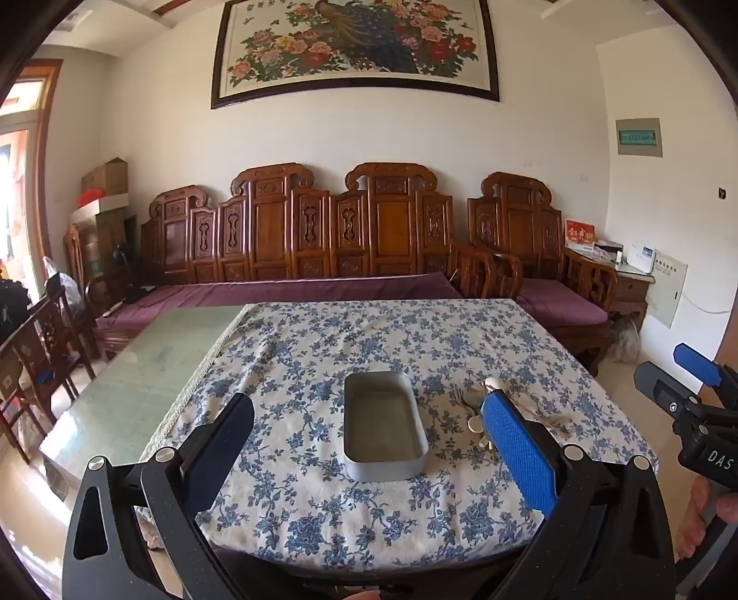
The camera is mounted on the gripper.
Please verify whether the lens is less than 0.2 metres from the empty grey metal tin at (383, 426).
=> No.
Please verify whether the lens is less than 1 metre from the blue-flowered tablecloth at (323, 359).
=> Yes.
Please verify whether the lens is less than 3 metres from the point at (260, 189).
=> Yes.
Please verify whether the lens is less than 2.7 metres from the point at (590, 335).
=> Yes.
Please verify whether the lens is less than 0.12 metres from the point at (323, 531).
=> No.
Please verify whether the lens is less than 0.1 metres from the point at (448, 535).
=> No.
